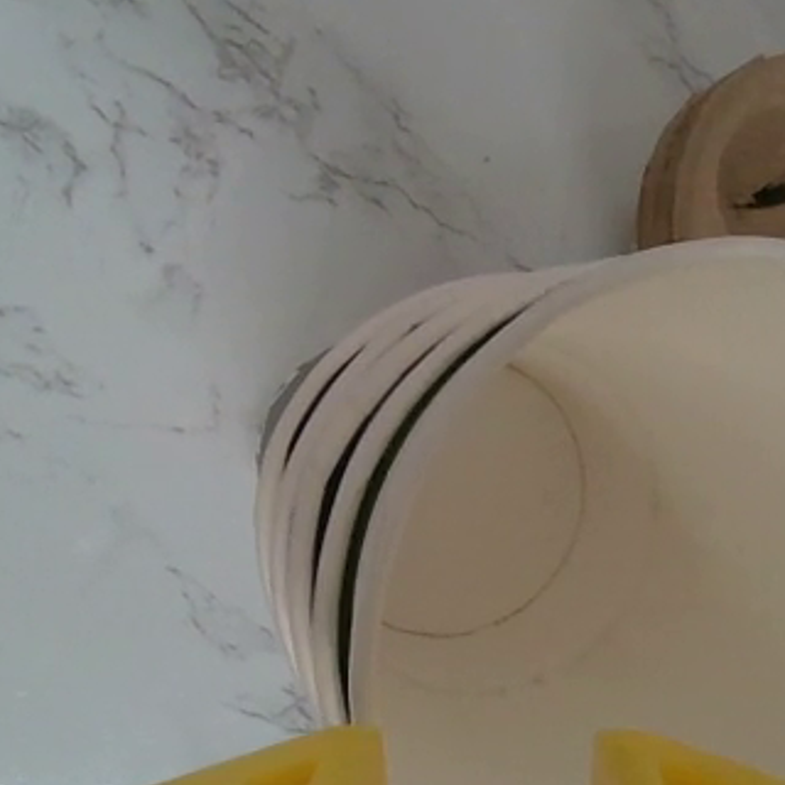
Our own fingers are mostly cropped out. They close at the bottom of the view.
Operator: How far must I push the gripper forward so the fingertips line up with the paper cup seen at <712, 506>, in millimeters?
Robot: 88
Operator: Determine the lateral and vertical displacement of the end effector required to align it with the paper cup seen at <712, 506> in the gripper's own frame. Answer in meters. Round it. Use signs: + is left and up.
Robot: [-0.04, -0.02]
